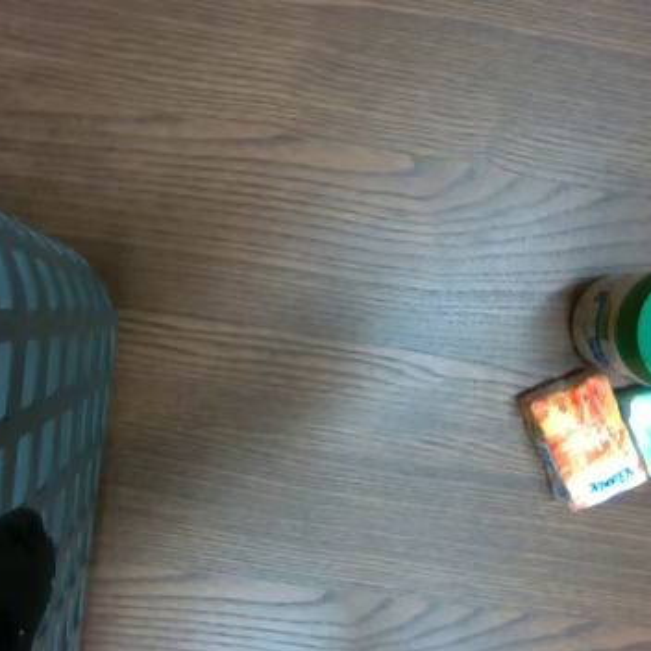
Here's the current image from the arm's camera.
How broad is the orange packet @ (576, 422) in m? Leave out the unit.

0.054

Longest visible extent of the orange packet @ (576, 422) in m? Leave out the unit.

0.078

